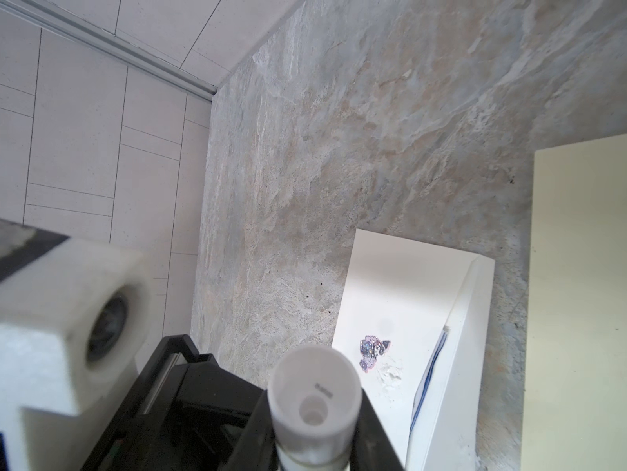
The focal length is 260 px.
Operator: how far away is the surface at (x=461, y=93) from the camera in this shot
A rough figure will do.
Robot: About 21 centimeters from the camera.
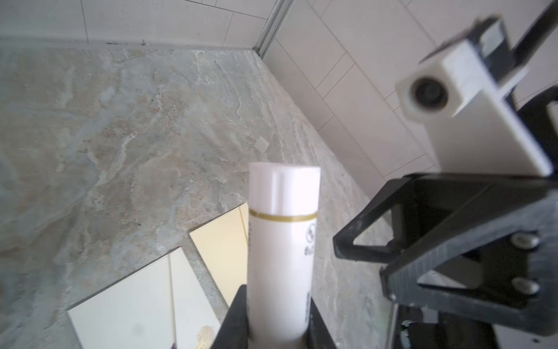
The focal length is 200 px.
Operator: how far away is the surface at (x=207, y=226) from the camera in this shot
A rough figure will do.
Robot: About 29 centimeters from the camera.
